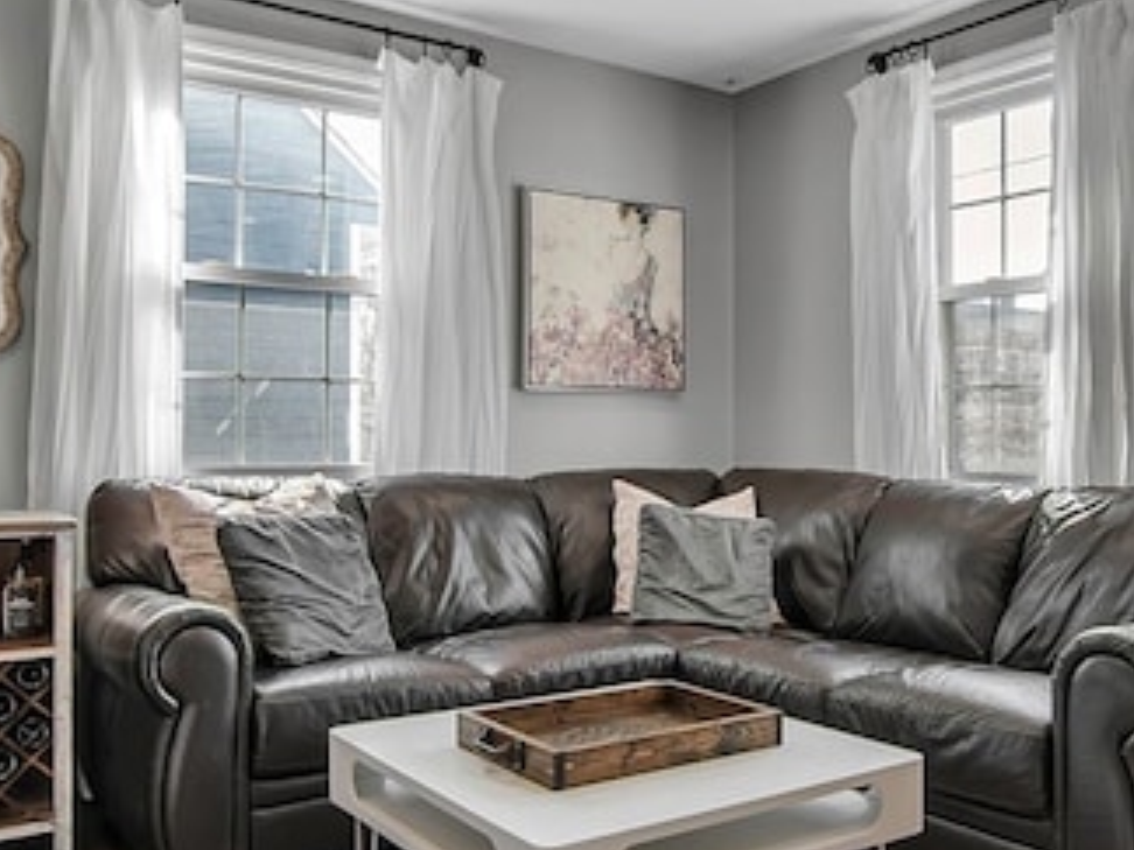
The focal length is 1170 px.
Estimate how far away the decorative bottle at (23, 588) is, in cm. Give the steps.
Edge pixels: (22, 547), (22, 639)
Physical size ~ 24.0 cm
Size in pixels = 639 - 547 = 92 px
Distance from the camera = focal length * physical size / size in pixels = 1170 * 24.0 / 92 = 305.2 cm
